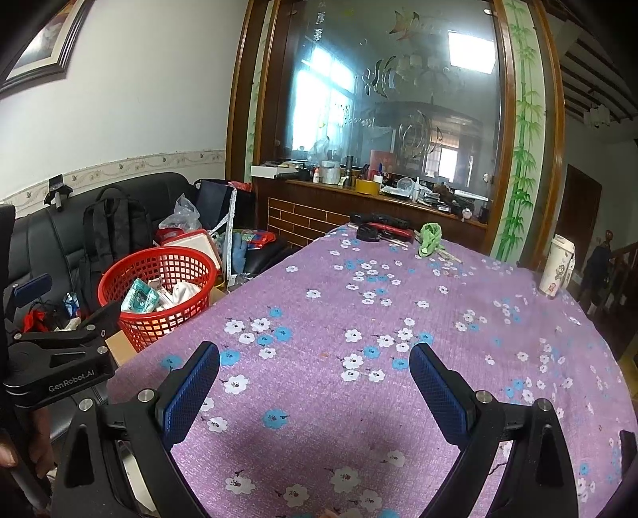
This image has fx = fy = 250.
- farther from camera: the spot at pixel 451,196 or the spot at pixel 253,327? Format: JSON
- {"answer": "spot at pixel 451,196"}
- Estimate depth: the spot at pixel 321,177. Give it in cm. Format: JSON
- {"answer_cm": 111.2}
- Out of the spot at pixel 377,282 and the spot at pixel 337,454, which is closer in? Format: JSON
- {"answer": "spot at pixel 337,454"}
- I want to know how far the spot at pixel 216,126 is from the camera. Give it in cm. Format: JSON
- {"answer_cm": 140.6}
